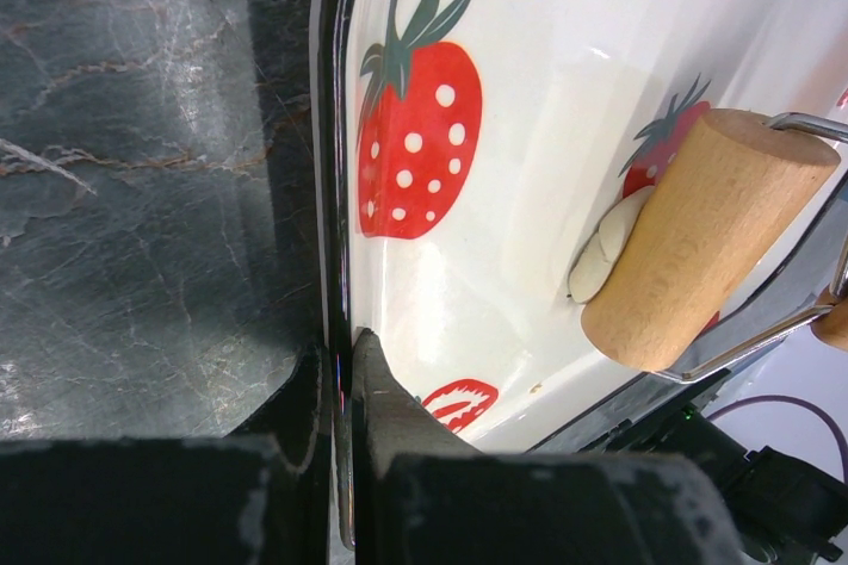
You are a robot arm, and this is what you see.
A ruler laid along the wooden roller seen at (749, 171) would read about 4 in.
